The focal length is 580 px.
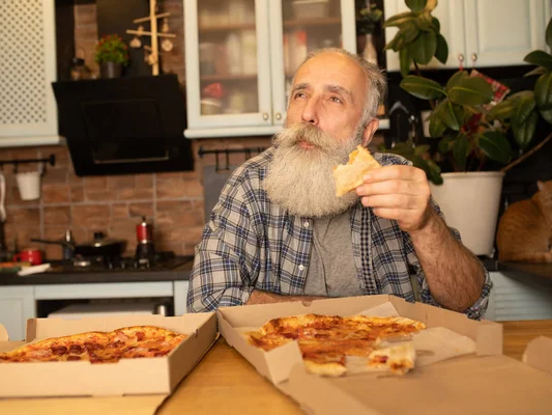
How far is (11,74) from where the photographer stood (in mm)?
3152

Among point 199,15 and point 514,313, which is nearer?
point 514,313

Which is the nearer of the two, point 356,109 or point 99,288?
point 356,109

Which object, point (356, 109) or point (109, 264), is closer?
point (356, 109)

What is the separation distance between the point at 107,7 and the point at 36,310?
178 centimetres

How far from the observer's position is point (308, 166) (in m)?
1.82

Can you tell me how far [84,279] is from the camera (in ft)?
9.06

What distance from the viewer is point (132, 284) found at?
276cm

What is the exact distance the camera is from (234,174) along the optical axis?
6.27ft

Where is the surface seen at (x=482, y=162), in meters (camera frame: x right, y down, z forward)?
(1.01, -0.22, 2.84)

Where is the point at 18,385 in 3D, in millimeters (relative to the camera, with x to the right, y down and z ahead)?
(-349, 240, 785)

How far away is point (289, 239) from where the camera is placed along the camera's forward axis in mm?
1820

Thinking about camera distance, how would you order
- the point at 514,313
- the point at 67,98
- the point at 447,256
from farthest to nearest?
1. the point at 67,98
2. the point at 514,313
3. the point at 447,256

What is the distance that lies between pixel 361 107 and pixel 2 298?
1.99m

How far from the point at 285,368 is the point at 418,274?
95cm

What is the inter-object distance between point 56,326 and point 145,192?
2.46 m

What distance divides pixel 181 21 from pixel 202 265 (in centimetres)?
218

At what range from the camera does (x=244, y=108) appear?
123 inches

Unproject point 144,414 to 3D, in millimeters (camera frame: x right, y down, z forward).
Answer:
(-161, 253, 710)

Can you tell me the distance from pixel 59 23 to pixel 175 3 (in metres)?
0.66

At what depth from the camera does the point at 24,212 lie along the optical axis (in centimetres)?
352

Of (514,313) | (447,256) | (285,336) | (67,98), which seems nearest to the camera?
(285,336)

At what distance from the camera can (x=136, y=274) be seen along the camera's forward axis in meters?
2.74
